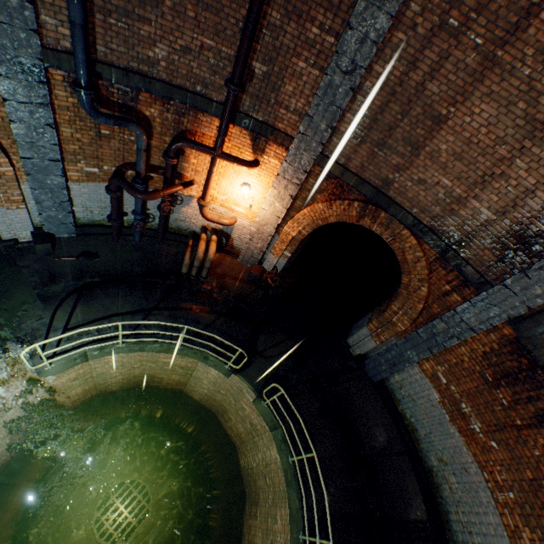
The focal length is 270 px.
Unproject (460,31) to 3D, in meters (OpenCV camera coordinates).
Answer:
(3.13, -4.01, 4.52)

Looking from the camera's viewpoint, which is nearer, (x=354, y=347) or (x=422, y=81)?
(x=422, y=81)

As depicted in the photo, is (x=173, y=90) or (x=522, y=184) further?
(x=173, y=90)

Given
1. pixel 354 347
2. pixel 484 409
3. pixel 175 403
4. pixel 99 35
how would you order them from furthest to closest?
pixel 175 403 > pixel 354 347 > pixel 484 409 > pixel 99 35

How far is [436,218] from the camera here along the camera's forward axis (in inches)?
241

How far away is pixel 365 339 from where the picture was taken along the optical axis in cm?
851

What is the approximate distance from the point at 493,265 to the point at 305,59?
224 inches

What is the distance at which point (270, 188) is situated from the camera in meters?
7.24

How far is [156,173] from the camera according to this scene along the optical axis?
712cm

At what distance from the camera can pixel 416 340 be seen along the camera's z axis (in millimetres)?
7148

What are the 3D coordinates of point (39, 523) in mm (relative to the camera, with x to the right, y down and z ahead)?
(-9836, 10627, 11508)

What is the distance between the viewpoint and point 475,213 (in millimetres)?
5633

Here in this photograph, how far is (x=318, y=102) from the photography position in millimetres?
5637

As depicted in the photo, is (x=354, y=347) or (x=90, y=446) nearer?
(x=354, y=347)

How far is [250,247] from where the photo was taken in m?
8.89

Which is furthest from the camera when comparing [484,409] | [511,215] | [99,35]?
[484,409]

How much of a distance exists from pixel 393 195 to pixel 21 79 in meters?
7.50

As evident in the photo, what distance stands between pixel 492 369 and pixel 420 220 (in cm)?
365

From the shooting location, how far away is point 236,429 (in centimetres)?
1031

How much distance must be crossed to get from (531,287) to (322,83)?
18.5ft

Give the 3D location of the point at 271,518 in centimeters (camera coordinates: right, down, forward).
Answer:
(-1, 723, 799)

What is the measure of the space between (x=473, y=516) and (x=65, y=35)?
41.0 ft

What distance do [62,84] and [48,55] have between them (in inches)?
19.7
